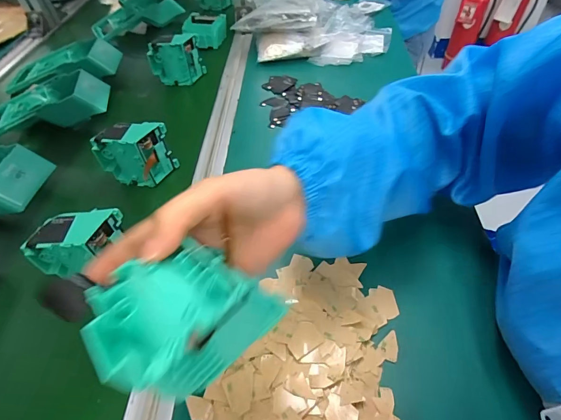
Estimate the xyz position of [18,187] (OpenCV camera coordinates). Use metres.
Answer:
(-0.299, -0.027, 0.400)

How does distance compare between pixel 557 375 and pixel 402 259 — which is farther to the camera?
pixel 402 259

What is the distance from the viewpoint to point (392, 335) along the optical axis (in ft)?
1.01

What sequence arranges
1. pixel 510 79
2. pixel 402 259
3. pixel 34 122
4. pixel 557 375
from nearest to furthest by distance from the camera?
pixel 557 375 < pixel 510 79 < pixel 402 259 < pixel 34 122

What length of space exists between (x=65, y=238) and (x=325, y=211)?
0.743 feet

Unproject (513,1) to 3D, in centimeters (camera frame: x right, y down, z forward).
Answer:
(120.1, -107.6, 167.2)

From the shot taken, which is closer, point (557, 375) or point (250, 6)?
point (557, 375)

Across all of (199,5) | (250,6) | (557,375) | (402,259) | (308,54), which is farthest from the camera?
(199,5)

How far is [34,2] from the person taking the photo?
69.9 cm

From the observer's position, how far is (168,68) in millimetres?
569

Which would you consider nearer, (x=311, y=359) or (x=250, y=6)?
(x=311, y=359)

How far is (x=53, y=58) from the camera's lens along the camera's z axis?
0.61 m

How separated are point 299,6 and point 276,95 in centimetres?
18.4

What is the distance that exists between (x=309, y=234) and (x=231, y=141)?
27.2 centimetres

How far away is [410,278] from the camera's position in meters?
0.34

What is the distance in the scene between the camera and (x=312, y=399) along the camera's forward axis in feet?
0.89

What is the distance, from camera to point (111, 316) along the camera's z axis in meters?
0.18

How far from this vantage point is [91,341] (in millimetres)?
169

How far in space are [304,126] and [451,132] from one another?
0.445ft

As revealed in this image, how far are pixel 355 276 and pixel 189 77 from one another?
0.44 m

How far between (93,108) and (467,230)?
1.710ft

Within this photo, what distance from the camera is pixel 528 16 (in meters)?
1.70

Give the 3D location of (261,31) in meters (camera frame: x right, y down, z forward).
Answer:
(-0.034, -0.322, 0.599)
